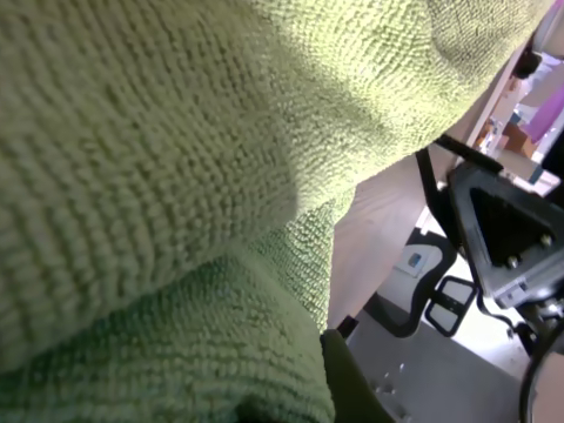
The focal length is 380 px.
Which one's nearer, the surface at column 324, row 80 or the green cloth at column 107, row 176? green cloth at column 107, row 176
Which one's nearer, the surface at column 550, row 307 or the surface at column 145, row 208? surface at column 145, row 208
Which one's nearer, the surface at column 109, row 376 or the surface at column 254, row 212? surface at column 109, row 376
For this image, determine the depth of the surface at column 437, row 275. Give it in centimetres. 171.4
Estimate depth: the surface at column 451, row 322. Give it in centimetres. 167.9
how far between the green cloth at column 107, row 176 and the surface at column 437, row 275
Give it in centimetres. 184.1
